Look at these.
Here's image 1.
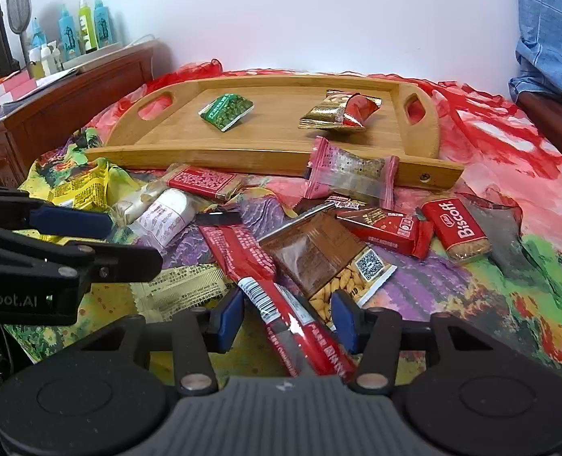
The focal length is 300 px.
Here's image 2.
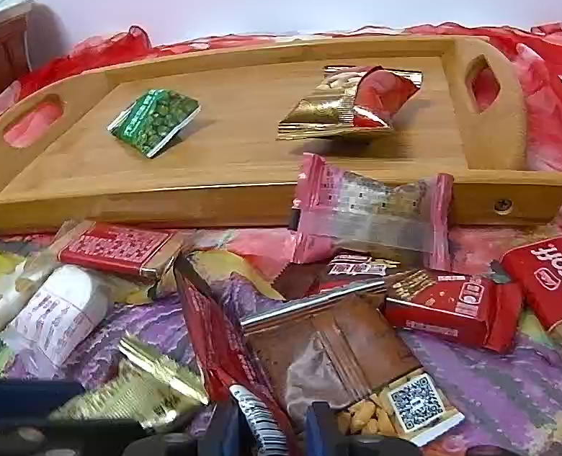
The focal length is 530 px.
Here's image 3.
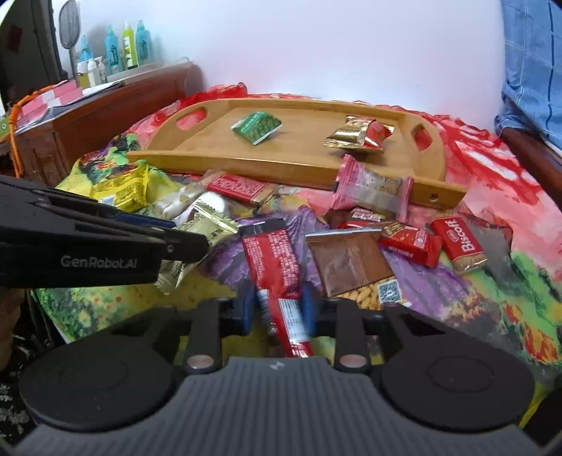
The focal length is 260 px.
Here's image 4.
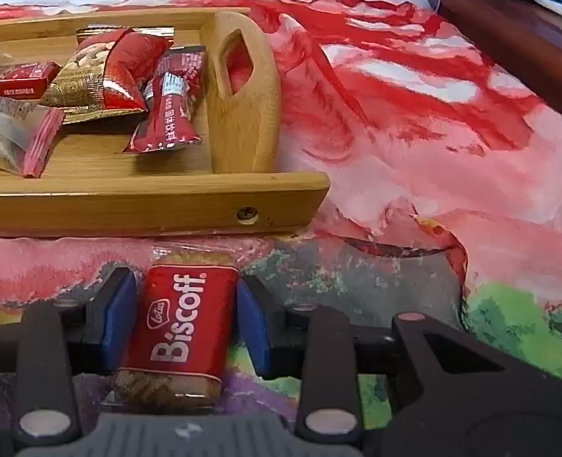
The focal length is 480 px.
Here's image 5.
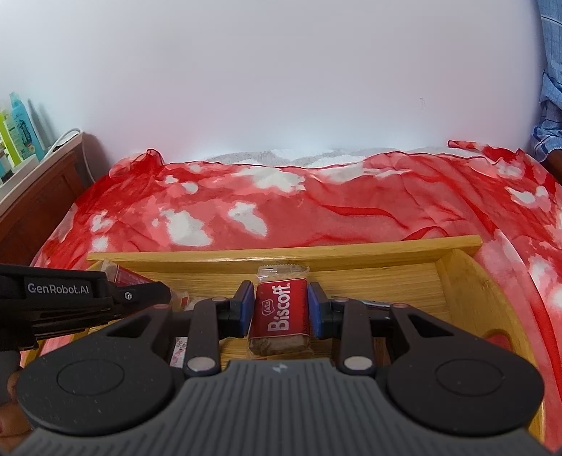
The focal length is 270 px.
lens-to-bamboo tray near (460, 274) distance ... 15.8 cm
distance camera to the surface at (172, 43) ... 34.8 cm
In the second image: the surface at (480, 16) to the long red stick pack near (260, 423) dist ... 68.2 cm
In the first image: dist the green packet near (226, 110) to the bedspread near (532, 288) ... 32.7 cm
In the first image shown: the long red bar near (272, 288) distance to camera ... 13.7 cm
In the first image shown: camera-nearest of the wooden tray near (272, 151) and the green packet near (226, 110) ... The wooden tray
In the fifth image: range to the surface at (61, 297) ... 8.2 cm
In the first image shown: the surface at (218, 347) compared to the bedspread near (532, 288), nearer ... The surface at (218, 347)
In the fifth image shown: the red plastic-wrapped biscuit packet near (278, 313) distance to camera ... 12.7 cm
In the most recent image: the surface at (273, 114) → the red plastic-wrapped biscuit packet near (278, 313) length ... 37.5 cm
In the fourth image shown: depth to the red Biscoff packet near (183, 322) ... 13.2 cm
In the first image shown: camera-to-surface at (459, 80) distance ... 56.1 cm
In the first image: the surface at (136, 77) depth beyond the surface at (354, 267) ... 46.7 cm
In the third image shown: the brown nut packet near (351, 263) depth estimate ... 16.5 cm
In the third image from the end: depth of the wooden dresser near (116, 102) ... 48.3 cm
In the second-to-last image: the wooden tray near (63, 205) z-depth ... 17.1 cm
